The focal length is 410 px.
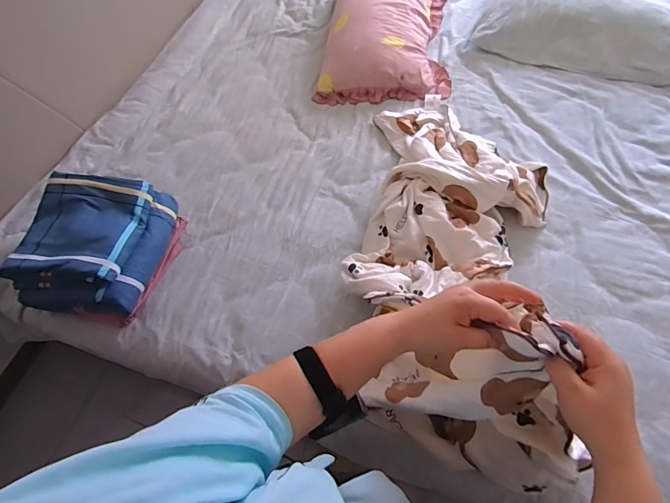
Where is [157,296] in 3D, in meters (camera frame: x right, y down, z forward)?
(-0.468, 0.118, 1.094)

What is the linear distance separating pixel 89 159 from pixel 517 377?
1.371m

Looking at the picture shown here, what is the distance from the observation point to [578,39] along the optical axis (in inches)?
53.99

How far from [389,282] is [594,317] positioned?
0.503m

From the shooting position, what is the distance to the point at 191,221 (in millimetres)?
1211

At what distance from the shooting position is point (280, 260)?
111.6 centimetres

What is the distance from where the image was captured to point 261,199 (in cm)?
122.6

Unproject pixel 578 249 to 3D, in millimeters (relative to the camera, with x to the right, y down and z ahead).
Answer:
(618, -5, 1029)

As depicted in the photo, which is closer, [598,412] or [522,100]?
[598,412]

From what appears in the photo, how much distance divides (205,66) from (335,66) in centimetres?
53.5

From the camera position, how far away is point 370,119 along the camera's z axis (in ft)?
4.407

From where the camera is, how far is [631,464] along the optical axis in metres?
0.343

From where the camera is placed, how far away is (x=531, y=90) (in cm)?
135.7

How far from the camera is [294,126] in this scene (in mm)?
1370

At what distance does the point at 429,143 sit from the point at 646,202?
0.605m

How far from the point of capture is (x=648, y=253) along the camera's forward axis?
1.010m

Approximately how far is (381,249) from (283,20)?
1.195 meters

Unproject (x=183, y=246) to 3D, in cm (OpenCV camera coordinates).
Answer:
(-42.8, -1.5, 117.4)

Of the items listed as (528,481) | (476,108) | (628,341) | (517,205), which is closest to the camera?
(528,481)

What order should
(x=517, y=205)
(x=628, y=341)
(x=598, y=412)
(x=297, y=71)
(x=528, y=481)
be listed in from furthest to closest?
(x=297, y=71), (x=517, y=205), (x=628, y=341), (x=528, y=481), (x=598, y=412)

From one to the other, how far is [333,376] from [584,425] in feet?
0.773

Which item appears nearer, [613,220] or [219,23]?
[613,220]
